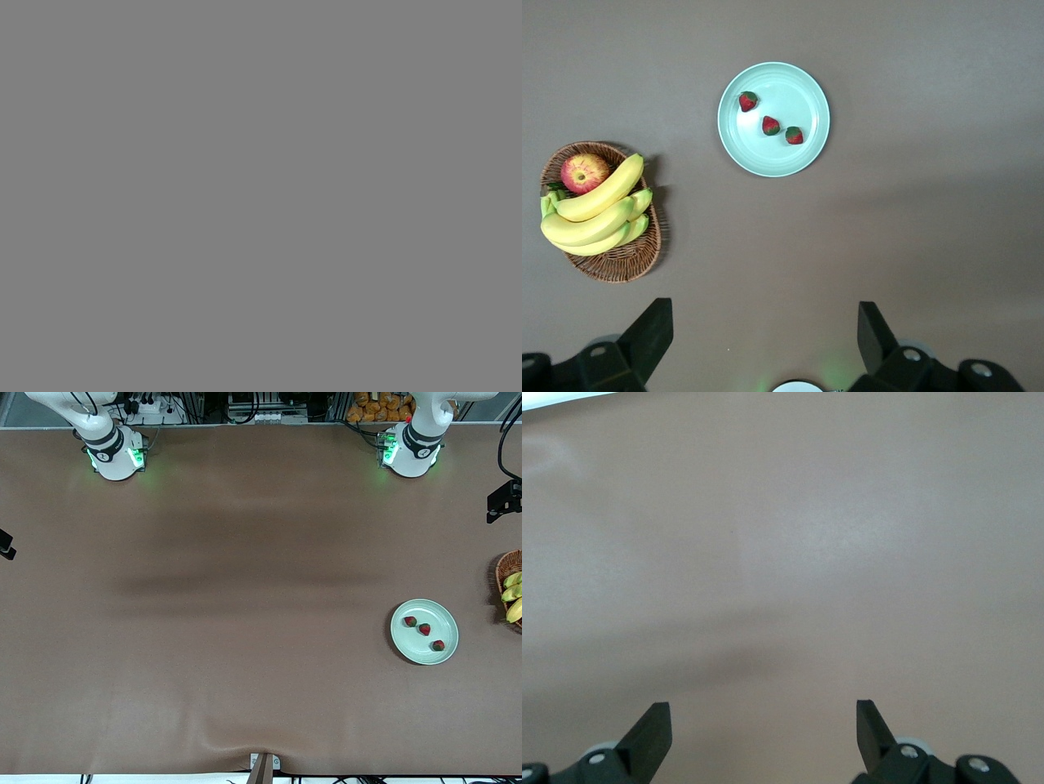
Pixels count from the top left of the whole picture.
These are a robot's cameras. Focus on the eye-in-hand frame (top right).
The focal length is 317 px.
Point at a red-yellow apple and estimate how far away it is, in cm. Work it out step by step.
Pixel: (584, 172)
Opposite edges: (564, 184), (602, 159)
Size in the image = √((602 − 564)² + (184 − 159)²) = 45 px
True size ≈ 7.5 cm
Depth = focal length × true size ÷ size in the image = 317 × 7.5 ÷ 45 = 52.8 cm
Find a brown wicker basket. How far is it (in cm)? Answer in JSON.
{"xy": [620, 263], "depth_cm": 63.2}
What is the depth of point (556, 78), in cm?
57.3
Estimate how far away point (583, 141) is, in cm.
56.2
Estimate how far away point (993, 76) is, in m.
0.56
